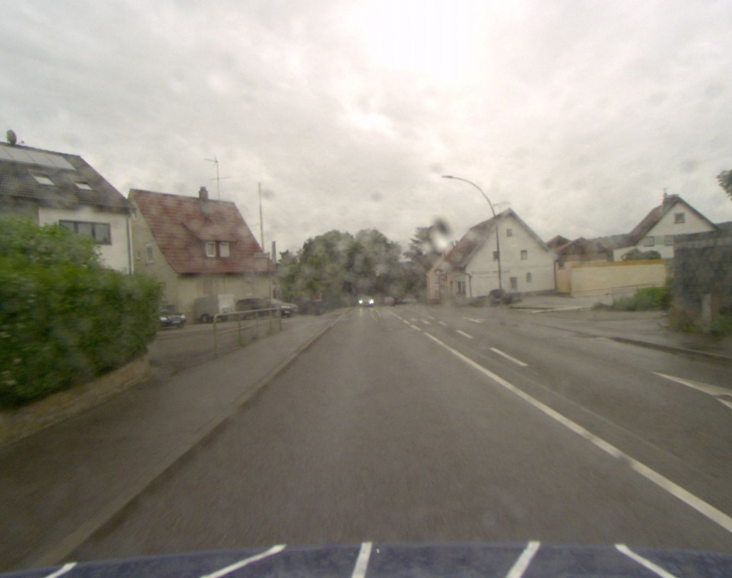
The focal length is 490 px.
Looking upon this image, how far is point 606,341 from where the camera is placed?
1465 cm

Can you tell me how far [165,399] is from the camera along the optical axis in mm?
7514

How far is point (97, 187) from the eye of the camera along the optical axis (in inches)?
1197

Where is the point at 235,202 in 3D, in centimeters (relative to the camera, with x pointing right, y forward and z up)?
(-1123, 4265, 745)

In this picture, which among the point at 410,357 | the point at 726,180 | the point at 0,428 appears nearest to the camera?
the point at 0,428

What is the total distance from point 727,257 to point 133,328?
1339 centimetres

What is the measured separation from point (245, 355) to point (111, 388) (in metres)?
5.53

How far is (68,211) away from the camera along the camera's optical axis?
2739 centimetres

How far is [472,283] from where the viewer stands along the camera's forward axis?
182ft

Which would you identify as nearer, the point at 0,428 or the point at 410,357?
the point at 0,428

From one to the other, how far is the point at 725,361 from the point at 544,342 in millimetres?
5446

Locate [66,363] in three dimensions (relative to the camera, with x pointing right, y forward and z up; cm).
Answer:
(-334, 552, -83)

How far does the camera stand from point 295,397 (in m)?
7.89

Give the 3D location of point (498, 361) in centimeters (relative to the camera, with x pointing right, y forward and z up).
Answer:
(305, 1133, -166)

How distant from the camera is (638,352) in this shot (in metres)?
12.2

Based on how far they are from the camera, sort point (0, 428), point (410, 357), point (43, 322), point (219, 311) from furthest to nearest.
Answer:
point (219, 311), point (410, 357), point (43, 322), point (0, 428)

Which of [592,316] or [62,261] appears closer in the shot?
[62,261]

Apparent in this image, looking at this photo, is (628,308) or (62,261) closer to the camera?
(62,261)

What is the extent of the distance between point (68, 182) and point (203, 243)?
29.7 ft

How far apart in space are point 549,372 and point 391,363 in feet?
11.2

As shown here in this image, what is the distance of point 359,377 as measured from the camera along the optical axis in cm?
967

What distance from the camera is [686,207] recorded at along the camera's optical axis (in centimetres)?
5530

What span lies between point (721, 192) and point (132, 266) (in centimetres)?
2931
